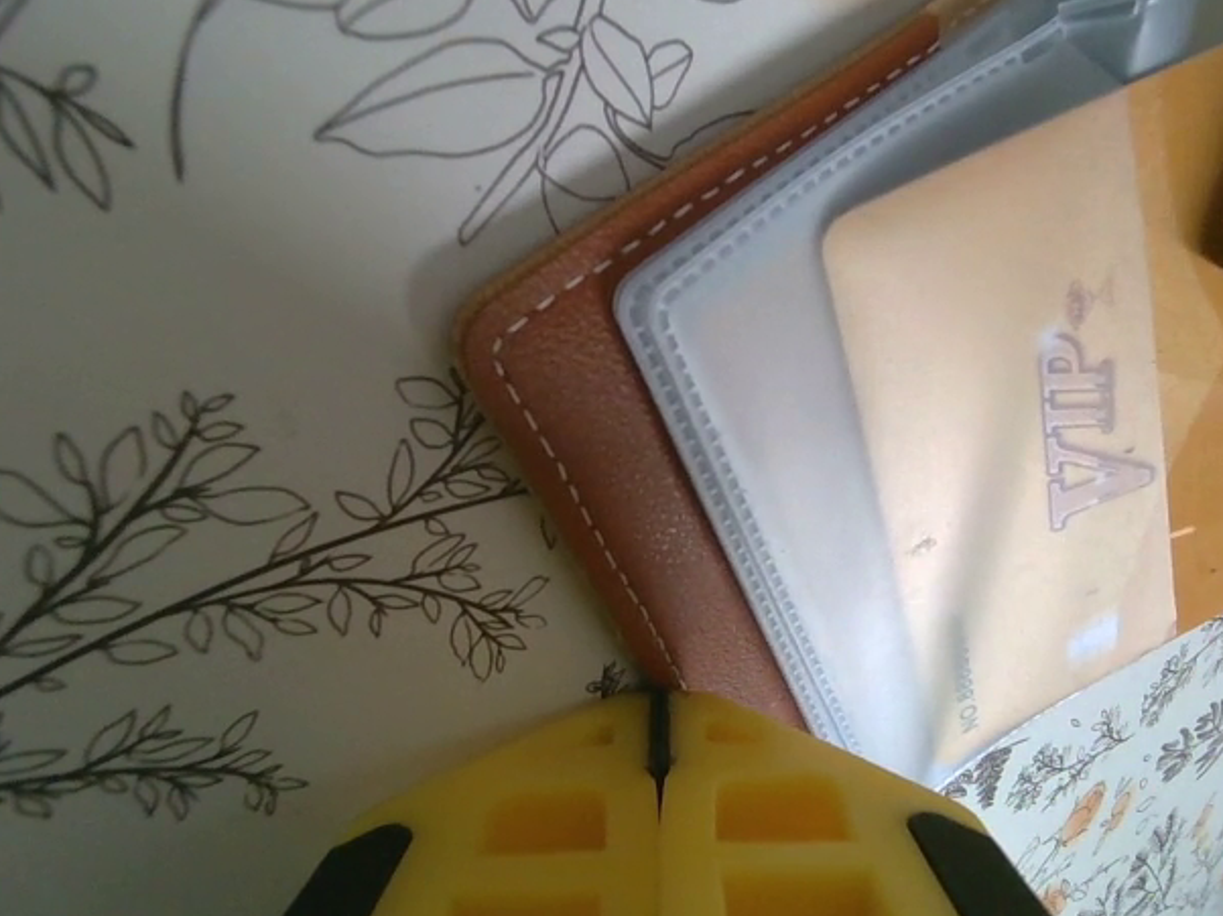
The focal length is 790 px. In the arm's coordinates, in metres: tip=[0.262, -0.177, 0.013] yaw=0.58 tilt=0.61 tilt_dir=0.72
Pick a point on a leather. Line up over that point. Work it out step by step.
Leather: at (547, 366)
Going straight down, the gripper lands at: (649, 721)
Gap right in the image ≈ -0.012 m
Gap up in the image ≈ 0.047 m
Image right, in the arm's axes = (cos(yaw), sin(yaw)) = (cos(0.58), sin(0.58)) = (0.836, 0.548)
Image up, in the arm's axes = (-sin(yaw), cos(yaw)) = (-0.548, 0.836)
Move = gap right · image right + gap up · image up = -0.012 · (0.836, 0.548) + 0.047 · (-0.548, 0.836) = (-0.036, 0.033) m
New position = tip + move = (0.262, -0.177) + (-0.036, 0.033) = (0.226, -0.144) m
Length of the move = √((-0.036)² + 0.033²) = 0.049 m
Lined up already (within 0.02 m)? 0.049 ≥ 0.02, so no
